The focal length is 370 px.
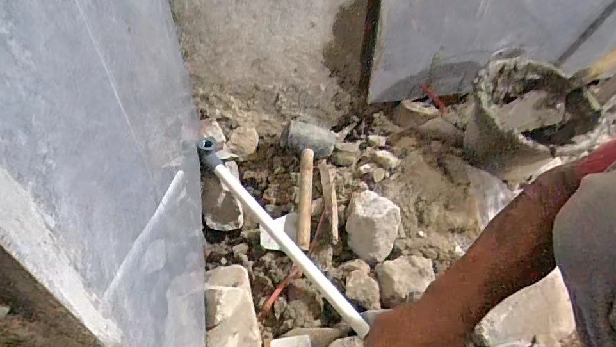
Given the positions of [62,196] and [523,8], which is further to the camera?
[523,8]

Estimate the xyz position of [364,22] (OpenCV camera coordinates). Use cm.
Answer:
(11.1, -29.8, 72.9)

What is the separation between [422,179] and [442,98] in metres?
0.266

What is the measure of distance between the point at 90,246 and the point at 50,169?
0.049 m

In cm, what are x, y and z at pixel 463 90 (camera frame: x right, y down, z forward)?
(37.4, -20.0, 89.0)

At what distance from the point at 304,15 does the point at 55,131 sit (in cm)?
61.6

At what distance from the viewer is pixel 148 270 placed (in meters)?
0.287

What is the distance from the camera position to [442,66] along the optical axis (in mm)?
821

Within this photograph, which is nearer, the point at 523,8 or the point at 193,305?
the point at 193,305

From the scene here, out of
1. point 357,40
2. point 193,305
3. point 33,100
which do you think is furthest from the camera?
point 357,40

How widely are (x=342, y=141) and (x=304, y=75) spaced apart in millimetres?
176

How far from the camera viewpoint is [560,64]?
85.9cm

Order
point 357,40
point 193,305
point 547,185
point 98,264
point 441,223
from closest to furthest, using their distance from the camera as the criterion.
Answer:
point 98,264 → point 547,185 → point 193,305 → point 441,223 → point 357,40

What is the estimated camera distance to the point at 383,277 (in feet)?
2.031

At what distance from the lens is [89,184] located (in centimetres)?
20.8

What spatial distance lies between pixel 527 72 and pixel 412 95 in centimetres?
23.4

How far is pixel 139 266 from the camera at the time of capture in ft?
0.882

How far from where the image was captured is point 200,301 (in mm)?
517

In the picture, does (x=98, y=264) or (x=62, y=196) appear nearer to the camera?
(x=62, y=196)

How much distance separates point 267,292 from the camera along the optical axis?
2.212 feet

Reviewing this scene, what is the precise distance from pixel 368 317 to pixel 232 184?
33.4cm

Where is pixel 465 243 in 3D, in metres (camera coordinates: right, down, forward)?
(0.297, 0.132, 0.695)

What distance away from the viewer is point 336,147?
83.9 centimetres
